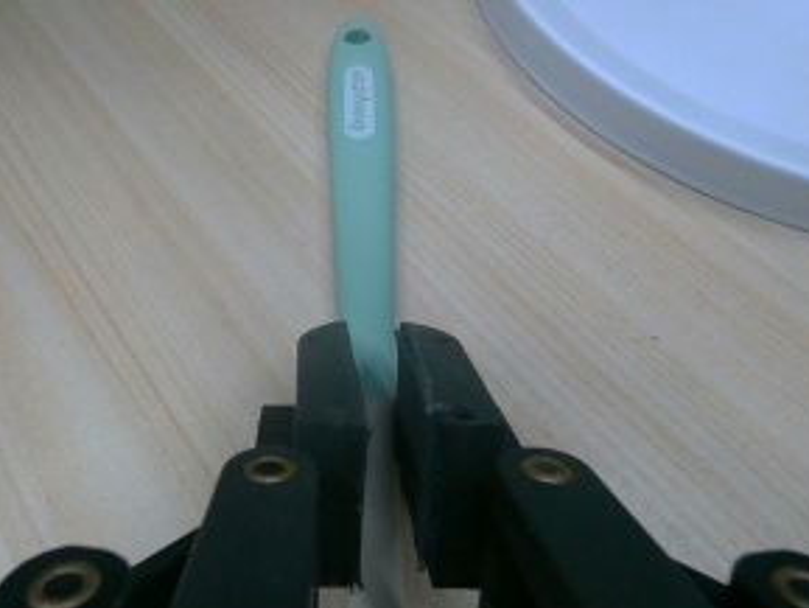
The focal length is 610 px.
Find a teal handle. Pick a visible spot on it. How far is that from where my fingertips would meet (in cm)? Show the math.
Where the fingertips would meet: at (369, 371), depth ≈ 11.2 cm
Teal handle: at (359, 133), depth ≈ 13.4 cm
Forward = object depth - fingertip depth = 13.4 - 11.2 = 2.2 cm
Right of the fingertips ≈ 0.0 cm
Down from the fingertips ≈ -5.1 cm
Total distance = √(forward² + right² + down²) = √(2.2² + 0.0² + (-5.1)²) = 5.6 cm
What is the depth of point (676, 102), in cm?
13.4
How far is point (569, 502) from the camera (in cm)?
6.4
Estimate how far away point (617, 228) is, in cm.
13.2
